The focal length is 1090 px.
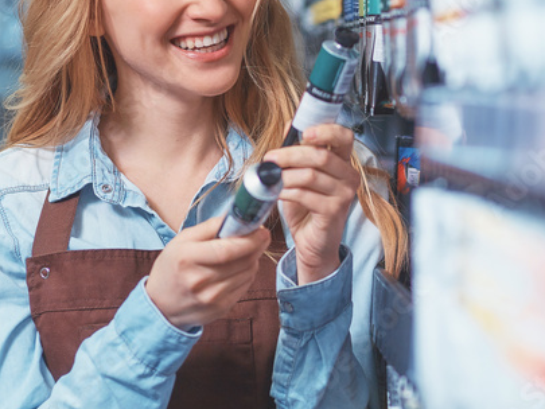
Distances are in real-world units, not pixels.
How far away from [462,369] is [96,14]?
793mm

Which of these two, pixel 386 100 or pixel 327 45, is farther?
pixel 386 100

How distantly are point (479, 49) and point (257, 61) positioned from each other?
709 mm

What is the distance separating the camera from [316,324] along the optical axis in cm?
139

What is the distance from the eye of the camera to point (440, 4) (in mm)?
1081

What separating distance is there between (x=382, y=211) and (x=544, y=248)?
26.3 inches

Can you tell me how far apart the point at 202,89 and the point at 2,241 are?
356 millimetres

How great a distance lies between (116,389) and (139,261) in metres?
0.22

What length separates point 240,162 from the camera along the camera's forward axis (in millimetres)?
1600

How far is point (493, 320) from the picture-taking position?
0.91 m

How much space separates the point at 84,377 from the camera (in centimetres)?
136

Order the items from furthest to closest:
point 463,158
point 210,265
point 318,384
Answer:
1. point 318,384
2. point 210,265
3. point 463,158

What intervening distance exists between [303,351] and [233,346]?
0.41 feet

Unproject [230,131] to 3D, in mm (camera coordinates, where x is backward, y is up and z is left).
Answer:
(-1644, 109, 61)

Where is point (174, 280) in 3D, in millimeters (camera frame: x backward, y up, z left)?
(-1229, -84, 106)

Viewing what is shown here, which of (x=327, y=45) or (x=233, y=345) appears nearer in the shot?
(x=327, y=45)

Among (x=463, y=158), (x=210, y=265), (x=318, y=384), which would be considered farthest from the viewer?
(x=318, y=384)

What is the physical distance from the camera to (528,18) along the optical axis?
0.79m

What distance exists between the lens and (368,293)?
1558 millimetres

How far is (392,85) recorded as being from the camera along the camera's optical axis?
1.38 meters

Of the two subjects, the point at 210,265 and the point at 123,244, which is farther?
the point at 123,244

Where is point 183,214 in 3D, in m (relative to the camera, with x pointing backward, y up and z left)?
(-1.60, -0.01, 0.13)

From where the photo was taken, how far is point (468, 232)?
100 centimetres
